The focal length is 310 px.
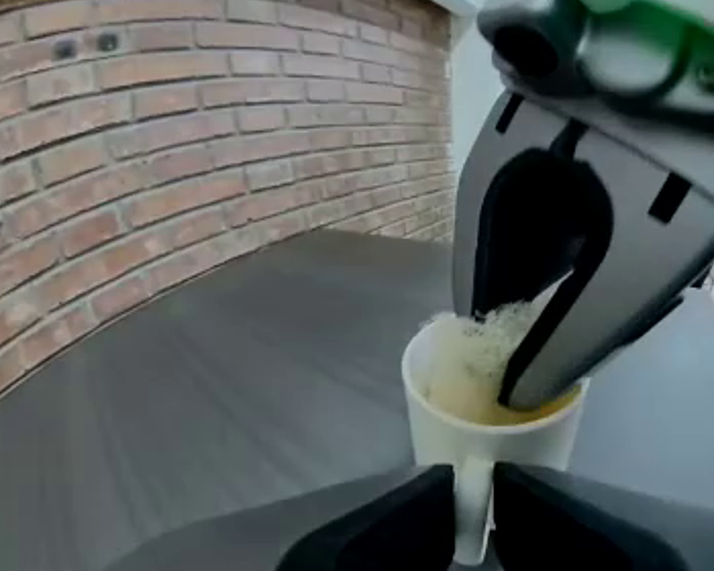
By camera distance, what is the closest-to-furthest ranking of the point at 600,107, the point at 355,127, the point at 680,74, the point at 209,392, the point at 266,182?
the point at 680,74
the point at 600,107
the point at 209,392
the point at 266,182
the point at 355,127

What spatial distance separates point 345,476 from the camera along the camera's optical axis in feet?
0.624

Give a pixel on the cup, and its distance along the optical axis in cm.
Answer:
(486, 408), 11.5 cm

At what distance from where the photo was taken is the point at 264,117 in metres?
0.712

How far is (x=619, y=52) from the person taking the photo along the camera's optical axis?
0.195ft

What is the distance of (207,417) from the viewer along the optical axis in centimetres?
27.7

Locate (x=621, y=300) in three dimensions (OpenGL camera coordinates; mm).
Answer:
(84, -3, -75)

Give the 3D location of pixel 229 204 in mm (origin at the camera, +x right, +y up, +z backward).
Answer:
(-281, 174, -704)

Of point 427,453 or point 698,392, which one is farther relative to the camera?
point 698,392

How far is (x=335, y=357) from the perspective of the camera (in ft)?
1.045

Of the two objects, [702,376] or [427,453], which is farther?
[702,376]

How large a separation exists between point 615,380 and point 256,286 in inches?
20.99

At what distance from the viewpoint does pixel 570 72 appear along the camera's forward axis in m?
0.079

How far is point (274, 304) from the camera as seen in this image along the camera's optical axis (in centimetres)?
46.9

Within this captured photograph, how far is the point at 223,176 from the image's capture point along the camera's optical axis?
68.3cm

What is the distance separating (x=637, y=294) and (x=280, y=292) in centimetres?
48.1

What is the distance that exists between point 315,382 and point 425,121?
110.7 centimetres

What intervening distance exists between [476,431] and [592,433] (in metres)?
0.151
